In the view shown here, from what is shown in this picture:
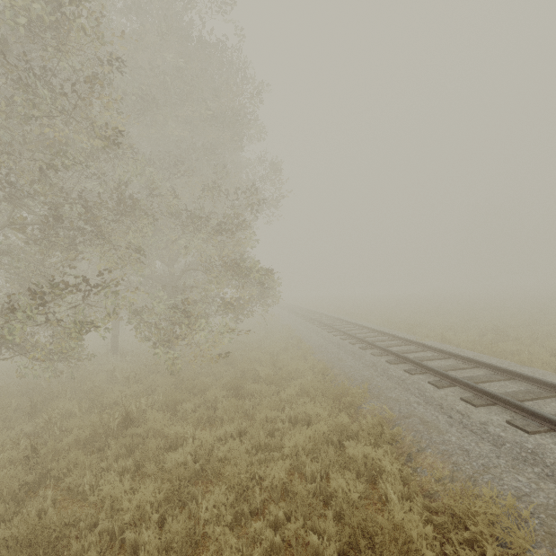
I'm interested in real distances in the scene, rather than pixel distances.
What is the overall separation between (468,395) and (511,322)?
12717mm

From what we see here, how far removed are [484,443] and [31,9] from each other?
10.5 meters

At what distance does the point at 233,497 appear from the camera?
4.16 metres

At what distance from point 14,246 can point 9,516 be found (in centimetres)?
814

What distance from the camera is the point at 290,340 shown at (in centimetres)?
1512

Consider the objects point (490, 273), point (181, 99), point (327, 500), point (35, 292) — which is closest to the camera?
point (327, 500)

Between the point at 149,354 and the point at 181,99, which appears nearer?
the point at 181,99

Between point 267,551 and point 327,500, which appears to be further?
point 327,500

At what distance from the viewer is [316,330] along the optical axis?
16.6 meters

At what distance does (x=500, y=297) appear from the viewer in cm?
3179

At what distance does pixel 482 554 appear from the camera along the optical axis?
307 cm

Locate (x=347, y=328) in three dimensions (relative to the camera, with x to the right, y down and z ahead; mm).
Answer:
(3997, 2920, 16515)

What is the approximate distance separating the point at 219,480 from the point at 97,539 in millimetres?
1955

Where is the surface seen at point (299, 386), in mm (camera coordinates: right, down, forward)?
(658, 3296, 8654)

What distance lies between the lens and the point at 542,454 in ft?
13.6

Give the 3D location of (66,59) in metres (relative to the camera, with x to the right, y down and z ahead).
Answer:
(-4.05, -4.16, 5.55)

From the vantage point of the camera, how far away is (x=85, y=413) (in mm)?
7635

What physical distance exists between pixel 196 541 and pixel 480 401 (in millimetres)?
5684

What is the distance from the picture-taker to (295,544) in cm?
355

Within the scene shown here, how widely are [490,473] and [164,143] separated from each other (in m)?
14.5

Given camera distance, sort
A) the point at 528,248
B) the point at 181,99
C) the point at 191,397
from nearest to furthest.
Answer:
the point at 191,397
the point at 181,99
the point at 528,248

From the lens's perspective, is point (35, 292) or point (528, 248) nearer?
point (35, 292)

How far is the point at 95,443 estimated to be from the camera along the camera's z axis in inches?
244
